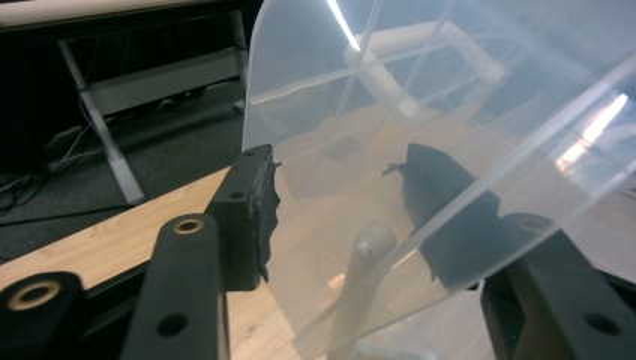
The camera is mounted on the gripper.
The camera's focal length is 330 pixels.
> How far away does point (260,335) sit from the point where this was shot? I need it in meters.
0.302 m
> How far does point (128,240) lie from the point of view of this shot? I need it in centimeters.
39.1 cm
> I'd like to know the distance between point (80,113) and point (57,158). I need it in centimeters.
26.1 cm
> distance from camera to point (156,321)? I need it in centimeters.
5.3 cm
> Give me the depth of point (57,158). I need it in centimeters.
158.1 cm
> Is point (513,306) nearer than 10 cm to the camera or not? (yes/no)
yes
